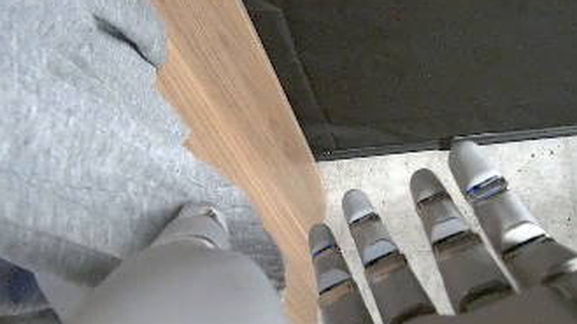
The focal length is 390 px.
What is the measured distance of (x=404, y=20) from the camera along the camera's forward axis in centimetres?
54.9

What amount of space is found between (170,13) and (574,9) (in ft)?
1.576

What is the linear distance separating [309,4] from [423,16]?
152mm

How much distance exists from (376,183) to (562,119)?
375mm

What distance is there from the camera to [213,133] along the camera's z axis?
1.525ft

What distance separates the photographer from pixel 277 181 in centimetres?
63.9

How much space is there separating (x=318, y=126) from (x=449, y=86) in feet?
0.818

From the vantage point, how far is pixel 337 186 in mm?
931

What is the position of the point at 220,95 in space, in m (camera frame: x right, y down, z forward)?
(-0.082, -0.069, 0.489)

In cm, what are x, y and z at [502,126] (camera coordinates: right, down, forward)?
(38.8, -5.5, 70.4)

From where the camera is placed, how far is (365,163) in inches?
36.34

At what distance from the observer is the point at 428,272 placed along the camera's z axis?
31.45 inches

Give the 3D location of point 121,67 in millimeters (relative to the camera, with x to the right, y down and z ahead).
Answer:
(-115, -57, 288)

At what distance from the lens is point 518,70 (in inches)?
23.42

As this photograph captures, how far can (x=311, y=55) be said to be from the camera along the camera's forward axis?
629mm

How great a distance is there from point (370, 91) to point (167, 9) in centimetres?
36.8

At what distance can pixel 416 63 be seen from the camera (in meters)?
0.611

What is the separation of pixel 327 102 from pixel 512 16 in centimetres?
30.2
